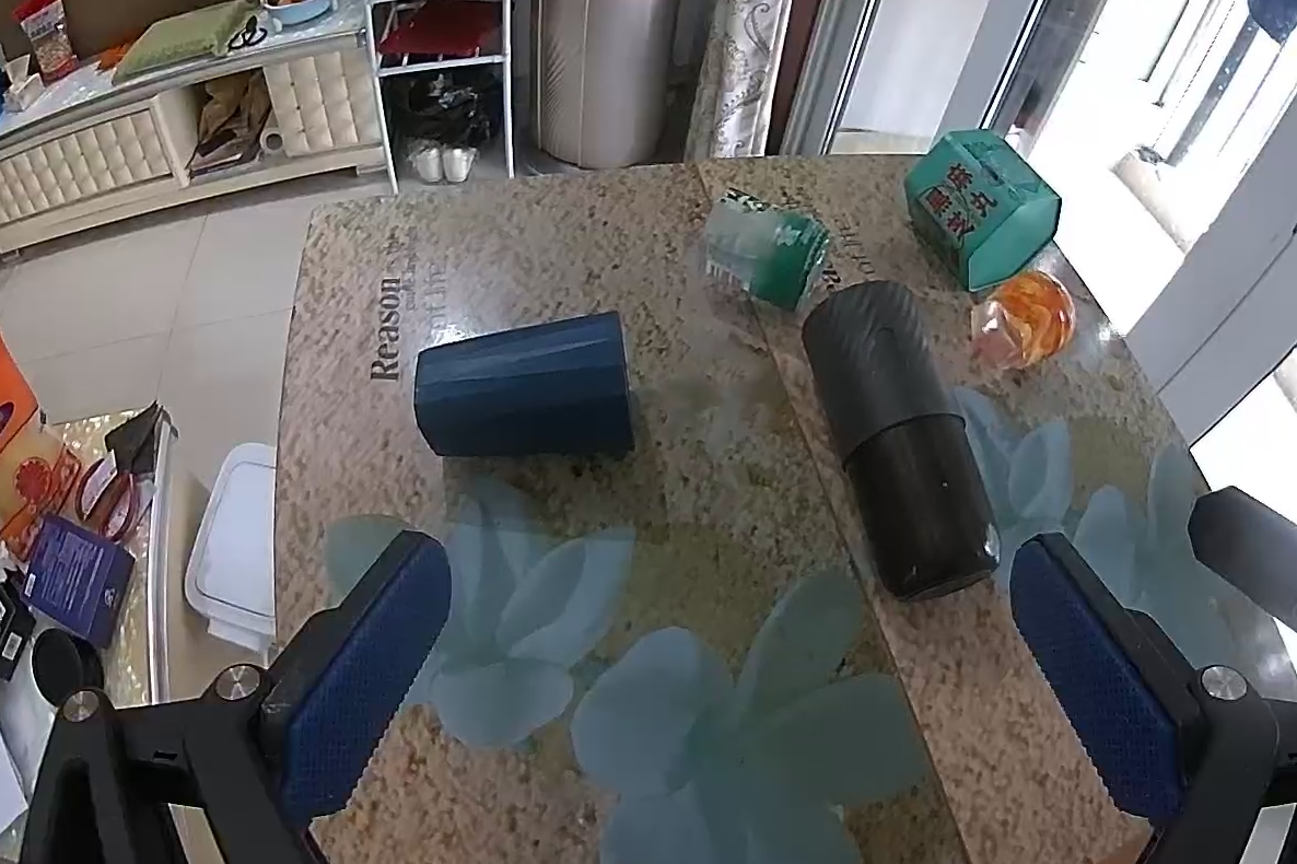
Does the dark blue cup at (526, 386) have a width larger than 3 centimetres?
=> yep
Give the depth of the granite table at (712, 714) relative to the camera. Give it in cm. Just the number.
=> 30.4
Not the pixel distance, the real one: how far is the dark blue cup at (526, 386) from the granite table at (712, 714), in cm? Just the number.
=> 19.3
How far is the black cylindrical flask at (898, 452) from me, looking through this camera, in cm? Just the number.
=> 34.6
